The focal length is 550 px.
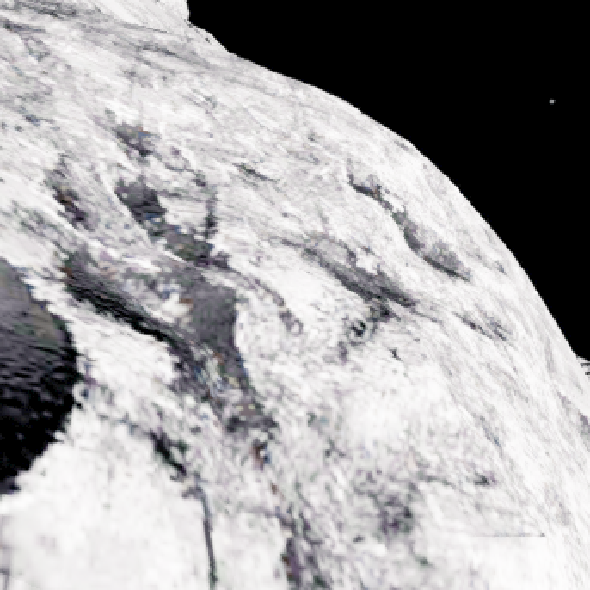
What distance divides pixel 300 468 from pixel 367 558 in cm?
42

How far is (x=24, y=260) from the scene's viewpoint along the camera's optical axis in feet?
7.11

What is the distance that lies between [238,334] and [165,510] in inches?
39.4

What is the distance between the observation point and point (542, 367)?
4866 mm

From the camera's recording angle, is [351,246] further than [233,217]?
Yes

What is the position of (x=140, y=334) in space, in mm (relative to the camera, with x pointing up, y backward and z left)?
(-152, -2281, 646)

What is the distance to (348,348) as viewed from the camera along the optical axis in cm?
300

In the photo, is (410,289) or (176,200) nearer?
(176,200)

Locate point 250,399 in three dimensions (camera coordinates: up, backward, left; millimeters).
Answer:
(-447, -2501, 205)

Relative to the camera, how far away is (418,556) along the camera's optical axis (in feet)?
8.07

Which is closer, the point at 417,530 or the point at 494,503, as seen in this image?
the point at 417,530

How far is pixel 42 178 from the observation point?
257cm

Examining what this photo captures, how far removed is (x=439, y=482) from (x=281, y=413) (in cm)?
85

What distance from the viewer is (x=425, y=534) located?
8.34ft

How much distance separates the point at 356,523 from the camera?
247 cm

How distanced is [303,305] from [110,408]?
1377mm

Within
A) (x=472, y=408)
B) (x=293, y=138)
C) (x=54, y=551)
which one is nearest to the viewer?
(x=54, y=551)

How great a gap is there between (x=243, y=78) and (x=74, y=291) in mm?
3272

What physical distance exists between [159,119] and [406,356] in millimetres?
2257

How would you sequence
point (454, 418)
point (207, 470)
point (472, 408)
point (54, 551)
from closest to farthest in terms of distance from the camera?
1. point (54, 551)
2. point (207, 470)
3. point (454, 418)
4. point (472, 408)

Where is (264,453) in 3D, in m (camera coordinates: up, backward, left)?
(-0.63, -2.36, 0.14)

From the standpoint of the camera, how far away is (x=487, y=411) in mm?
3395

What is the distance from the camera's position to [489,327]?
4.34 metres
